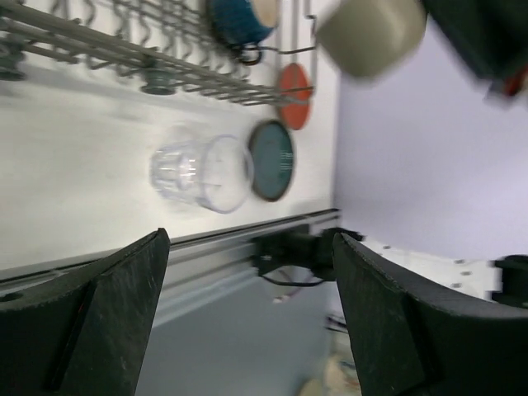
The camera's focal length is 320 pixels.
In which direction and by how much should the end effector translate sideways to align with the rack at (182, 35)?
Left 9.3 centimetres.
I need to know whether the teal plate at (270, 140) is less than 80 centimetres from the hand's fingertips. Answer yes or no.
Yes.
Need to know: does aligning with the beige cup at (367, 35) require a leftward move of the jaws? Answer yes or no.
No.
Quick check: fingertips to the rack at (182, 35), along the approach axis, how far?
Approximately 30.8 centimetres.
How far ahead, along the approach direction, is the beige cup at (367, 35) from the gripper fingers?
Approximately 11.8 centimetres.
